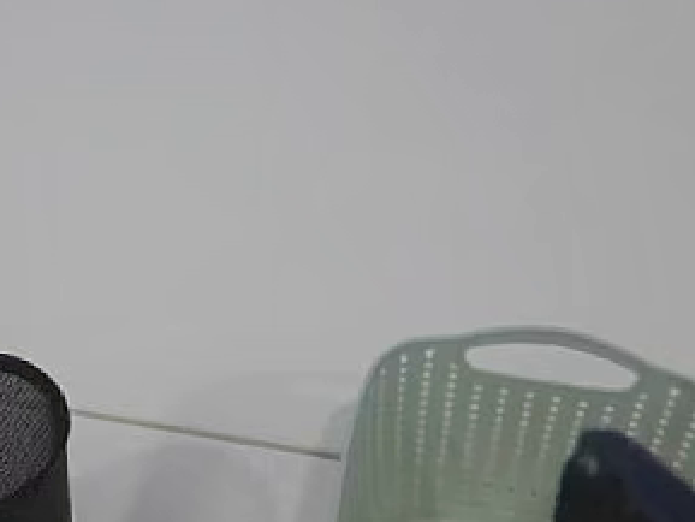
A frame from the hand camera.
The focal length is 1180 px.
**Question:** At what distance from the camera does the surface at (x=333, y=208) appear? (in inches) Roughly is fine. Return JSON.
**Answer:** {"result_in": 28}

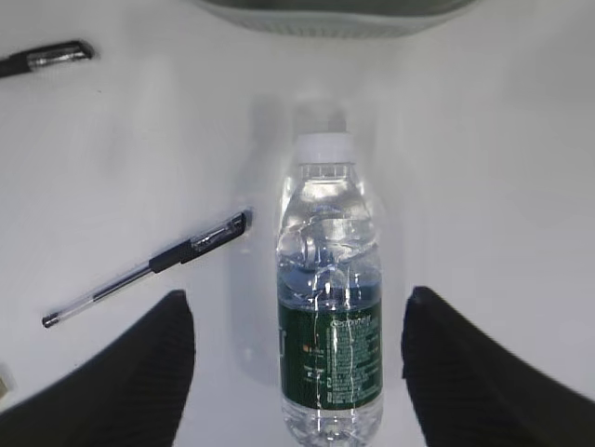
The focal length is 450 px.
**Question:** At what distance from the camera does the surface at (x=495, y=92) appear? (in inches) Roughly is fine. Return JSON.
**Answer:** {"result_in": 11}

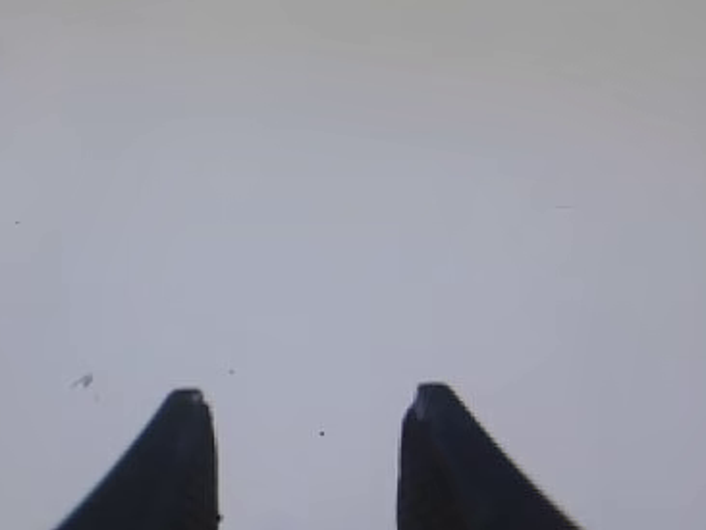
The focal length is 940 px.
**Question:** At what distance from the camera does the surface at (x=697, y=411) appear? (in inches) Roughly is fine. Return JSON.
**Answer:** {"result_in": 15}

